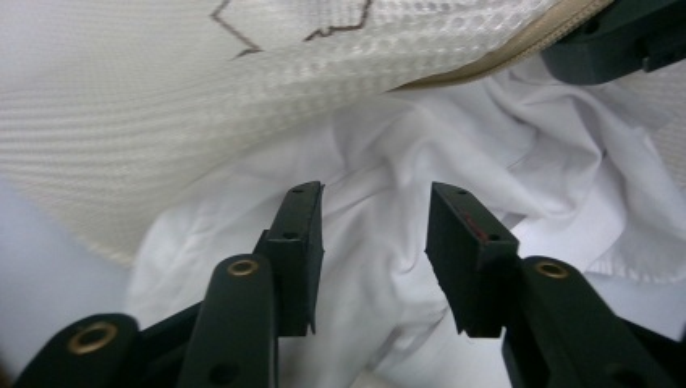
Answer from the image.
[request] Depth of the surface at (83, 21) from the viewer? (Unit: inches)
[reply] 7.6
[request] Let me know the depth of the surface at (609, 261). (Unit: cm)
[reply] 17.2
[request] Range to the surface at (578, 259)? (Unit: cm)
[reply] 16.0
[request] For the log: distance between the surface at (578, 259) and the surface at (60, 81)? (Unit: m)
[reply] 0.271
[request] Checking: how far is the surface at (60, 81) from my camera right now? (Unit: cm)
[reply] 18.1
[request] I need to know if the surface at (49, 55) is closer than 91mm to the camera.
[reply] no
